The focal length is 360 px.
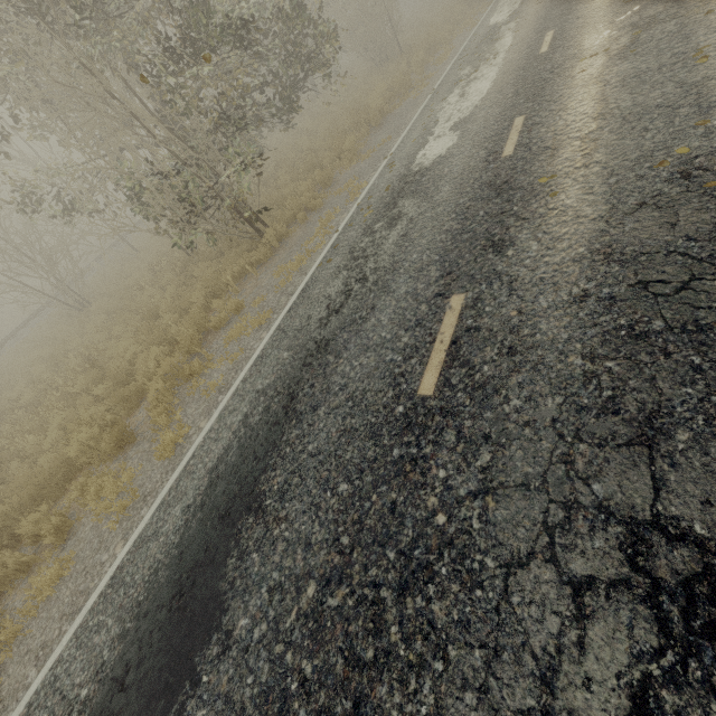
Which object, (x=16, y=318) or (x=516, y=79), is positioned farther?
(x=16, y=318)

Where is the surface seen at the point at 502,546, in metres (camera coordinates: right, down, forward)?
(1.02, 1.33, 2.53)

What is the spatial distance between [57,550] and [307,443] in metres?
5.09

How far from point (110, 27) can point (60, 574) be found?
10.8 m

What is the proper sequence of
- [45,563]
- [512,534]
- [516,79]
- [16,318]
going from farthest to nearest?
1. [16,318]
2. [516,79]
3. [45,563]
4. [512,534]

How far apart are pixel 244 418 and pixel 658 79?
805 centimetres

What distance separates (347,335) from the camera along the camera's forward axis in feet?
17.0

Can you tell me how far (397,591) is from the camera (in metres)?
2.67

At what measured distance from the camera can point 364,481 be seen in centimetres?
343

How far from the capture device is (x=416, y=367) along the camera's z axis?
4.04 m

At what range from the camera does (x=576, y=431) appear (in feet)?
9.12

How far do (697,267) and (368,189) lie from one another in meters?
7.25

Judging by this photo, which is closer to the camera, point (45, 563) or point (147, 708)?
point (147, 708)

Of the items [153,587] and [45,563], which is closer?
[153,587]

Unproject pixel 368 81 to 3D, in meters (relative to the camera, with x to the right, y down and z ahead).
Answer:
(0.56, -14.50, 18.75)

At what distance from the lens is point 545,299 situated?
376 cm

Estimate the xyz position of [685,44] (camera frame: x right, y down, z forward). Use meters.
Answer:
(5.25, -5.04, 5.75)

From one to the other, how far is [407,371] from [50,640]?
5.68 metres

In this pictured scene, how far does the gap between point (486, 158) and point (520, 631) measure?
7.01 metres

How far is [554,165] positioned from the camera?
17.4ft

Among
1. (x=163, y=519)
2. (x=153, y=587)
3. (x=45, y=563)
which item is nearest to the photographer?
(x=153, y=587)

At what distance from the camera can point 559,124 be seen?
5.99 metres

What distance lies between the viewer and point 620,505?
236 centimetres
